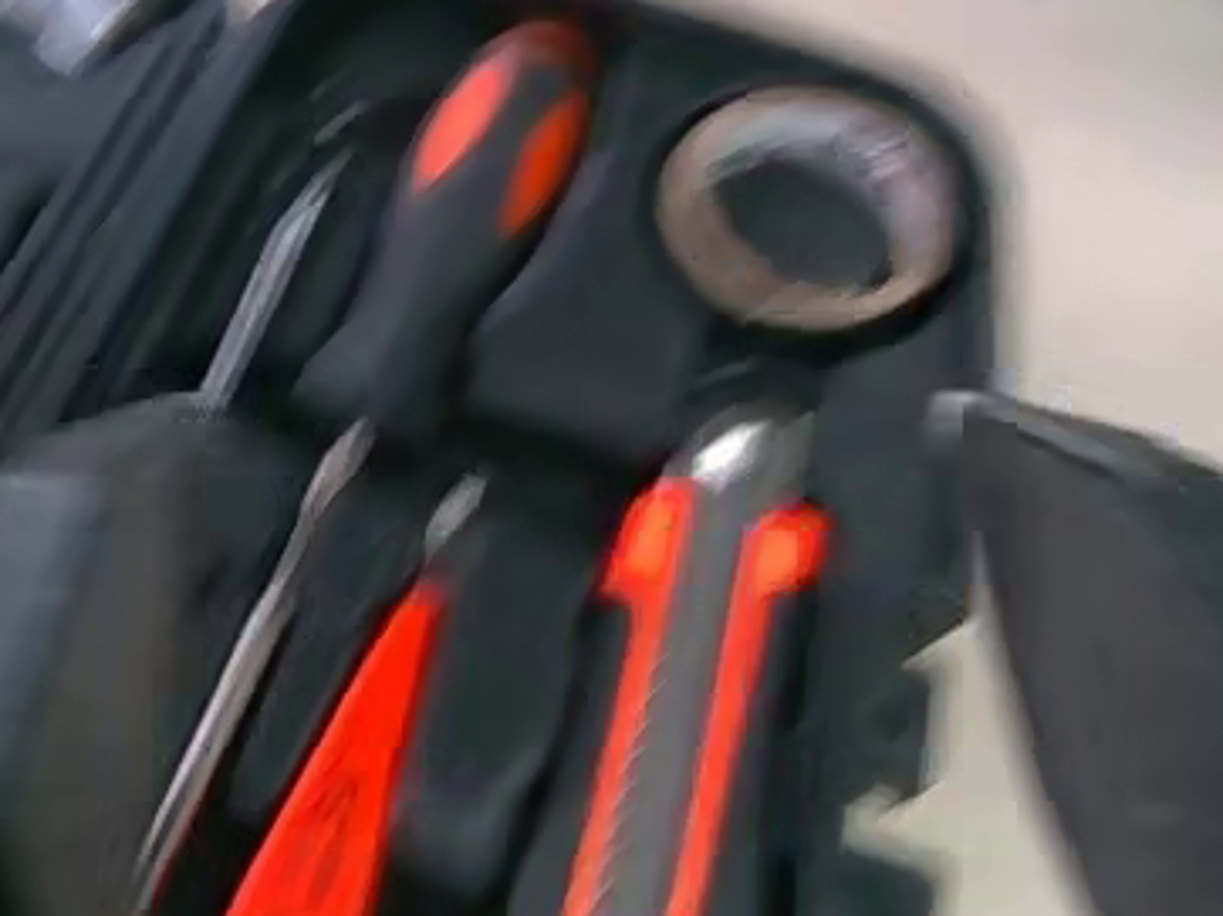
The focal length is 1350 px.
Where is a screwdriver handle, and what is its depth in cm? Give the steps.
Position in the image: (494, 157)
Edges: (397, 195), (518, 255)
Size in pixels = √((518 - 397)² + (255 - 195)²) = 135 px
True size ≈ 2.1 cm
Distance from the camera = focal length × true size / size in pixels = 1350 × 2.1 / 135 = 21.0 cm
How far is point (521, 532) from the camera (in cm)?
19.2
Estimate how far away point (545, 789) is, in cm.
17.9
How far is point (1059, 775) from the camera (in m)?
0.084
